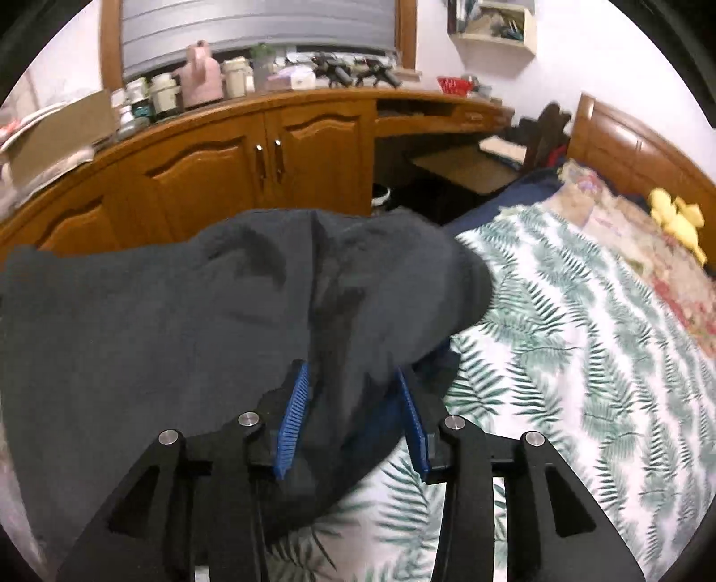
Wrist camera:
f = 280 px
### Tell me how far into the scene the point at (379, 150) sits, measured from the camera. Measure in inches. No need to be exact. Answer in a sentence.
The depth of the point at (379, 150) is 43 inches.

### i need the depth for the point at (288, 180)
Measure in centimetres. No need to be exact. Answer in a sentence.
Measured from the camera, the point at (288, 180) is 81 centimetres away.

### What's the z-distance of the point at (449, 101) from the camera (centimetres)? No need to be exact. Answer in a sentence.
From where the picture was taken, the point at (449, 101) is about 102 centimetres away.

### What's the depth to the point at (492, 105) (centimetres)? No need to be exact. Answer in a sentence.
The distance between the lens and the point at (492, 105) is 119 centimetres.

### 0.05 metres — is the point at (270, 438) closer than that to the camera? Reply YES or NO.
NO

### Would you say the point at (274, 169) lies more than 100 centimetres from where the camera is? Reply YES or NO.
NO

